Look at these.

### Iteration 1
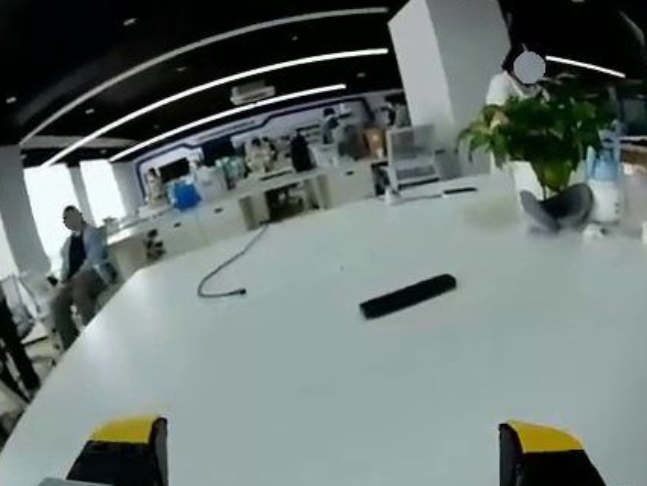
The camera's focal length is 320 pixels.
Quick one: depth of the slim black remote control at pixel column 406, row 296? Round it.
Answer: 45cm
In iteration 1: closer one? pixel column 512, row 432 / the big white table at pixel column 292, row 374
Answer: Pixel column 512, row 432

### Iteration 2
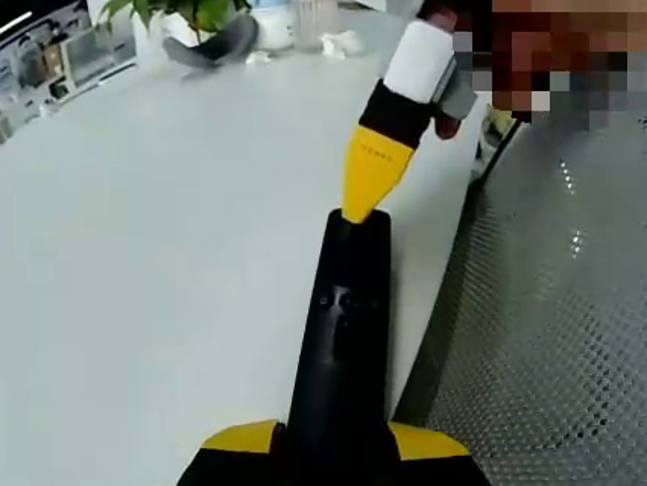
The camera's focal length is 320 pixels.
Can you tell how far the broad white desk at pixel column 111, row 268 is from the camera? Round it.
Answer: 19cm
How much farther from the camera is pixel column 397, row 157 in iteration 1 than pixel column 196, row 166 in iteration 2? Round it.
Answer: 251cm
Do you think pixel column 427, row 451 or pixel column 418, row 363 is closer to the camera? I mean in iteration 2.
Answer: Pixel column 427, row 451

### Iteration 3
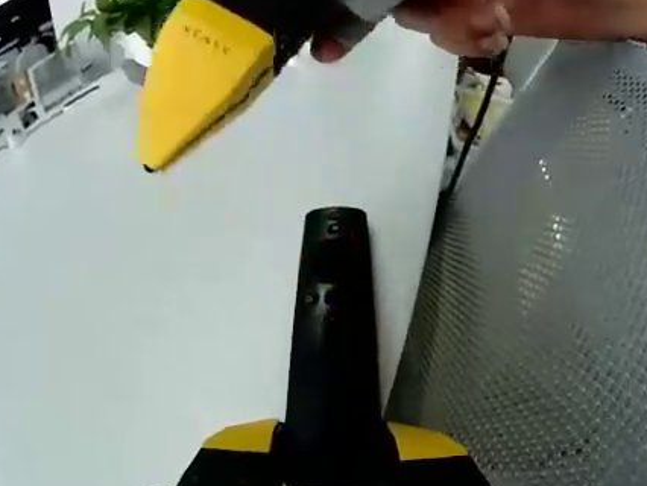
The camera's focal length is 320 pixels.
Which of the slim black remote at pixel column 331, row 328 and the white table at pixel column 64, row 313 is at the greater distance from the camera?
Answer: The white table
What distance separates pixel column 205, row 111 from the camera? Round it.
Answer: 7cm
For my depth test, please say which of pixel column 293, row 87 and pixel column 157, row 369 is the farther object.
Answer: Pixel column 293, row 87

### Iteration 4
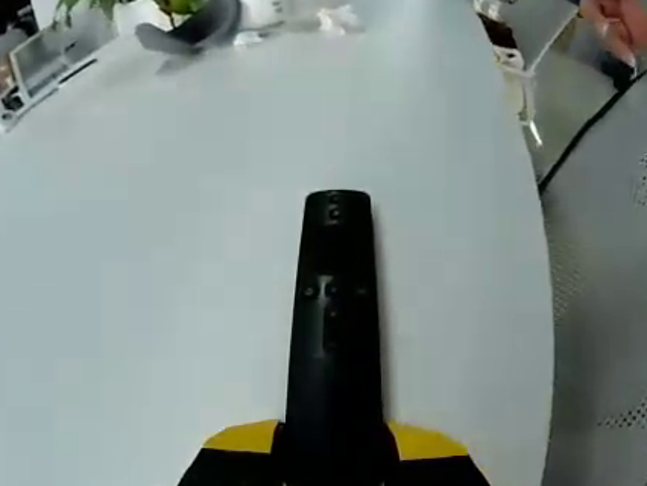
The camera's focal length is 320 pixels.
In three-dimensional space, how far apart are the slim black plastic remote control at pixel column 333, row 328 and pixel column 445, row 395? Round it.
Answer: 6cm
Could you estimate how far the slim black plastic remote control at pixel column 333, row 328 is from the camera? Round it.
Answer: 12cm
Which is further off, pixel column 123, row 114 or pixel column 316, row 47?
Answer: Pixel column 316, row 47
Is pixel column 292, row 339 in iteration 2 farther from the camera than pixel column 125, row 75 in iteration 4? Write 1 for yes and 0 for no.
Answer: 0
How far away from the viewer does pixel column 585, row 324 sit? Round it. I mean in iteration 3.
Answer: 8cm

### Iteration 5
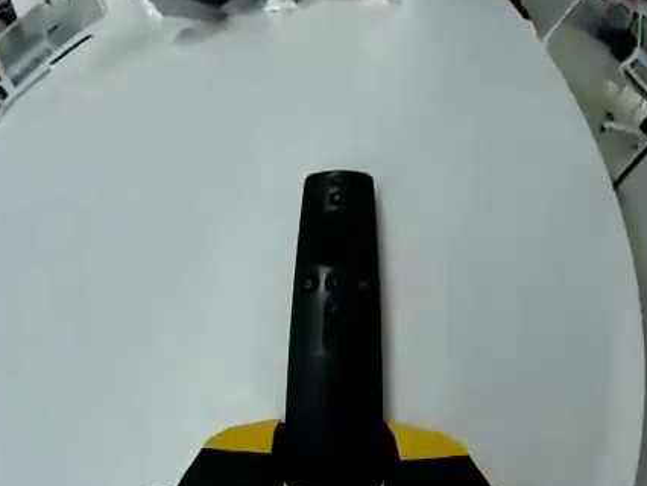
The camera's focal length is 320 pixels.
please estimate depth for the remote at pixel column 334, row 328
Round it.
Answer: 12cm
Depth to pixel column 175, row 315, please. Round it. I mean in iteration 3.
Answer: 16cm
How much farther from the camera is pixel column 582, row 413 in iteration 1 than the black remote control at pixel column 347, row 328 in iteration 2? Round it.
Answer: 5cm
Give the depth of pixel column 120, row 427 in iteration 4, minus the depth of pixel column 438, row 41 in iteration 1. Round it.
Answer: -240cm
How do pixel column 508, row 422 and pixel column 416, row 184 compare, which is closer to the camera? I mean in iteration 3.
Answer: Pixel column 508, row 422
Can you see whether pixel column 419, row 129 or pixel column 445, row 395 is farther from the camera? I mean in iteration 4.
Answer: Pixel column 419, row 129
